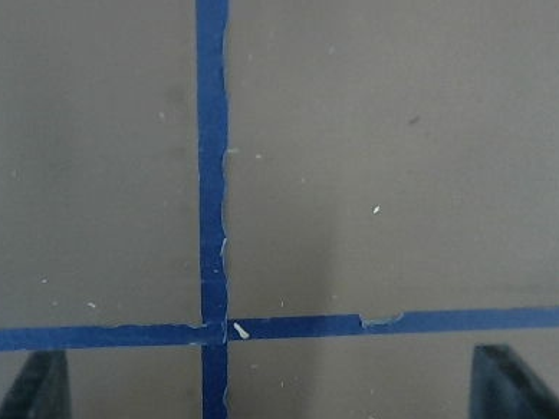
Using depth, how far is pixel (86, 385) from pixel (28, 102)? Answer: Close to 4.4 inches.
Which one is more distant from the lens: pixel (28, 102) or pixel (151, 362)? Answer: I think pixel (151, 362).
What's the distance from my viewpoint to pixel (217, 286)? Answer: The depth is 9.5 inches.
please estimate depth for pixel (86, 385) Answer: Maybe 10.0 inches.
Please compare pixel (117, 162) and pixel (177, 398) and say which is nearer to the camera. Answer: Pretty sure it's pixel (117, 162).
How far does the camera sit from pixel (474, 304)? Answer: 10.2 inches from the camera.
